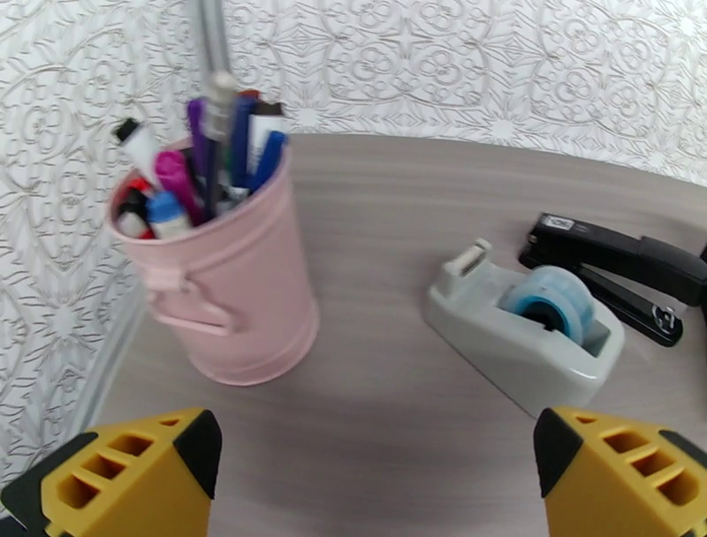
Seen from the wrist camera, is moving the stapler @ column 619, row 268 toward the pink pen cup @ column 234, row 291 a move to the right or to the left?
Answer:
left
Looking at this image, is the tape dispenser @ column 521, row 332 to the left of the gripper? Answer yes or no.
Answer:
no
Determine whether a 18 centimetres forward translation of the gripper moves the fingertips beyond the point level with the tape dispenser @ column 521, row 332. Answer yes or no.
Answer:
yes
